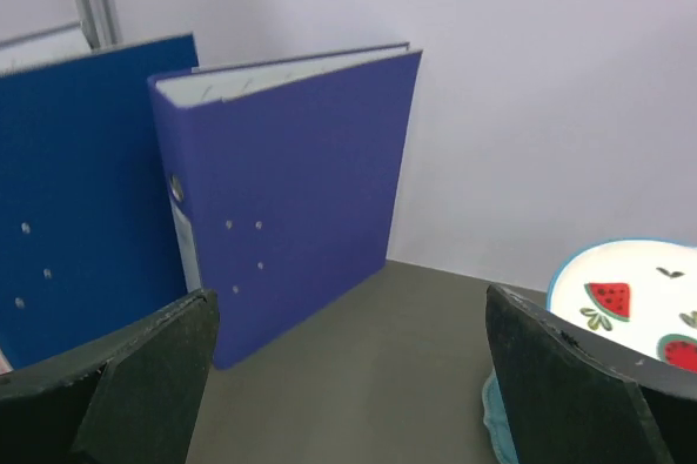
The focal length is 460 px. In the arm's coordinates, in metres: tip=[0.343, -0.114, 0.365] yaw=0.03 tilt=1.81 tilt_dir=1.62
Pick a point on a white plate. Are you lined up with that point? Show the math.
White plate: at (647, 309)
Going straight down, the gripper lands: below the picture
Offset right in the picture: about 0.219 m
Offset up in the picture: about 0.121 m
Picture right, in the arm's axes = (cos(yaw), sin(yaw)) = (cos(0.03), sin(0.03)) = (1.000, 0.030)
Picture up, in the arm's axes = (-sin(yaw), cos(yaw)) = (-0.030, 1.000)
Move = offset right * picture right + offset up * picture up = 0.219 * (1.000, 0.030) + 0.121 * (-0.030, 1.000) = (0.215, 0.128) m
Target = tip + move = (0.343, -0.114) + (0.215, 0.128) = (0.558, 0.014) m
Distance to move = sqrt(0.215^2 + 0.128^2) = 0.250 m
Lined up (within 0.02 m)? 0.250 >= 0.02, so no
